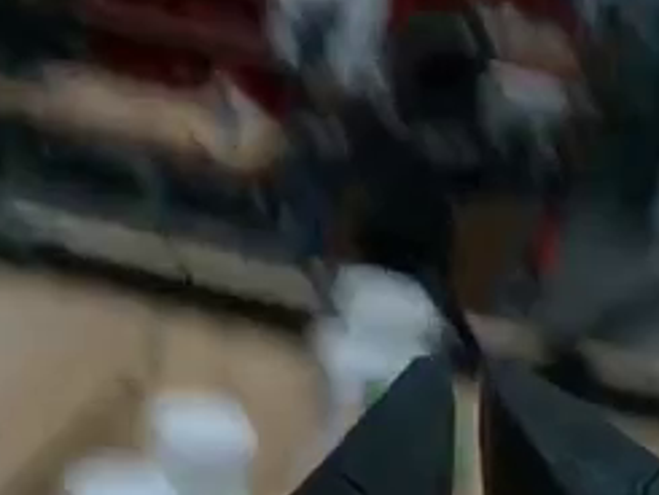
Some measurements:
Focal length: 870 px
Q: The surface at <657, 4> — depth? Tell me briefly.
A: Looks like 4.05 meters.
Q: Does the camera see the surface at <25, 445> from a shorter distance than the surface at <619, 490>?
A: nope
Q: Find the distance between the surface at <657, 4> and the surface at <286, 359>. Tell me briefly.
A: Around 3.89 meters, point to point.
Q: Which of the surface at <168, 141> and the surface at <195, 20> is at the front, depth-wise? Answer in a sentence.
A: The closer one is the surface at <168, 141>.
Q: Depth reading at the surface at <630, 176>? Tell me briefly.
A: Approximately 4.28 meters.
Q: Compute the depth of the surface at <286, 359> in camera coordinates. Answer in a sentence.
A: It's 0.73 meters away.
Q: Now find how far the surface at <25, 445> is from the surface at <168, 141>. Tell me briefly.
A: About 1.82 meters.
